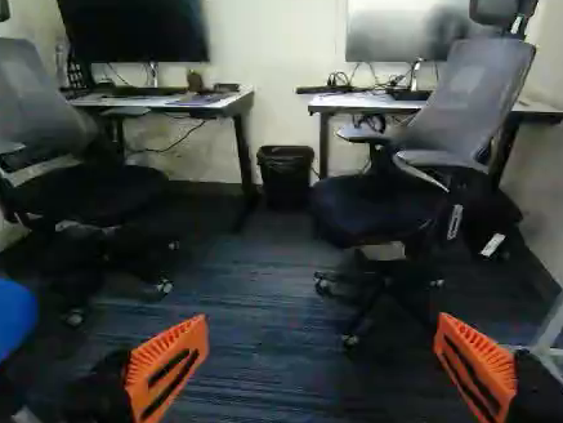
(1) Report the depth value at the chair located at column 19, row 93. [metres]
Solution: 1.381 m
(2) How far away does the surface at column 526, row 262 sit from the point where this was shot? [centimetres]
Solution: 151.2 cm
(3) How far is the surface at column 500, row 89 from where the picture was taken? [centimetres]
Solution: 87.7 cm
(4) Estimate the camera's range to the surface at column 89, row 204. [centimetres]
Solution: 127.2 cm
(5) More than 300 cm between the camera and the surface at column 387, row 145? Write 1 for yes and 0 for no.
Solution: 0
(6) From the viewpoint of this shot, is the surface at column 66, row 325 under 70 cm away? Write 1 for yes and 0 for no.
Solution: 0
